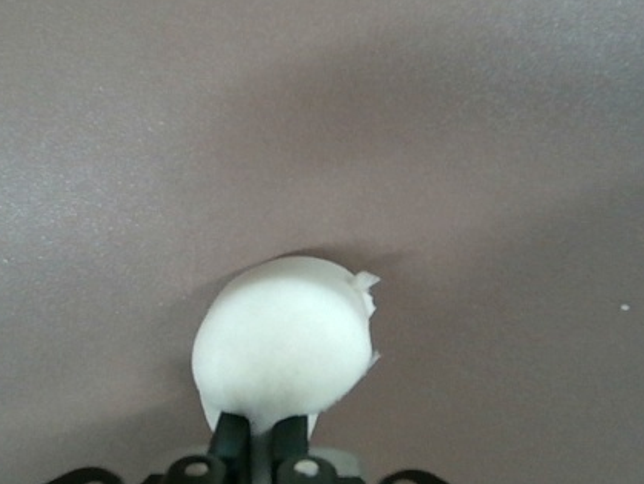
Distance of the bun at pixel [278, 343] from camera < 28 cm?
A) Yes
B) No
A
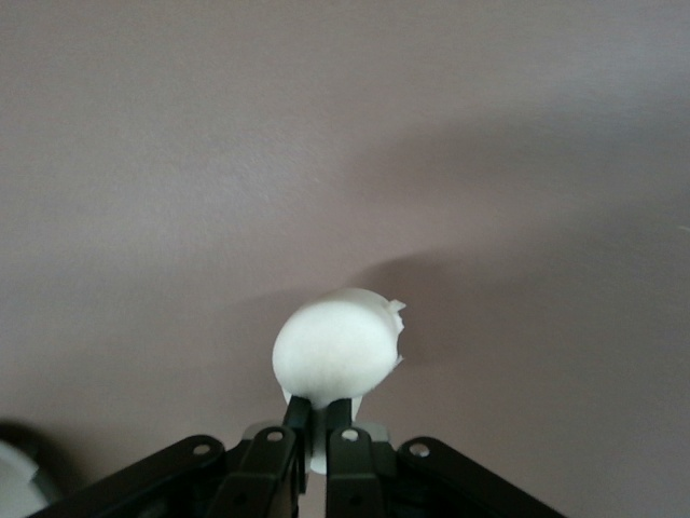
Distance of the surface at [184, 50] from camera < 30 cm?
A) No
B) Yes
B
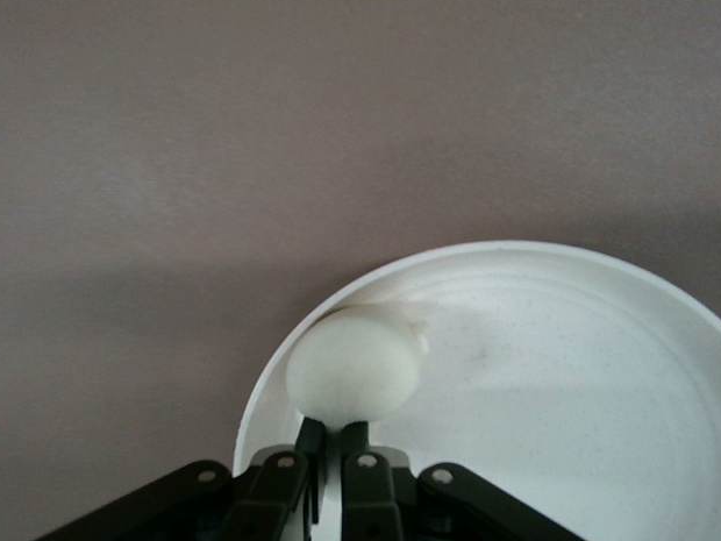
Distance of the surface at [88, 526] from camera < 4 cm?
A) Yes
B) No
B
